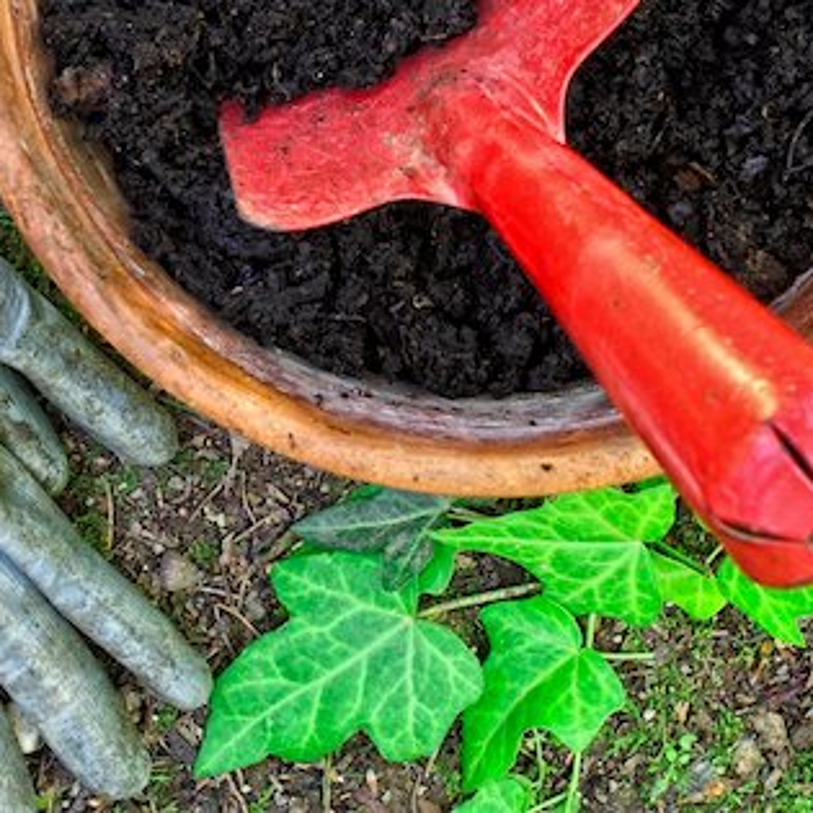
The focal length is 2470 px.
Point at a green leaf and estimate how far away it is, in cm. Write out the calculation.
Location: (339, 672)
Endpoints: (210, 716), (455, 636)
Size in the image = √((455 - 210)² + (716 - 636)²) = 258 px
Real size ≈ 6.8 cm
Depth = focal length × real size / size in the image = 2470 × 6.8 / 258 = 65.1 cm
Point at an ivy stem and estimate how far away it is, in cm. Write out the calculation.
Location: (481, 600)
Endpoints: (419, 615), (540, 587)
Size in the image = √((540 - 419)² + (615 - 587)²) = 124 px
Real size ≈ 3.4 cm
Depth = focal length × real size / size in the image = 2470 × 3.4 / 124 = 67.7 cm
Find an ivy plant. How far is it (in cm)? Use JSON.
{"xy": [527, 628], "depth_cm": 66.5}
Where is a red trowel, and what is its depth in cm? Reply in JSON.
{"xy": [594, 251], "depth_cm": 45.1}
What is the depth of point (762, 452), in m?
0.41
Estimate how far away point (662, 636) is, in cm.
69.0
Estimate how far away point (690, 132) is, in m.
0.58
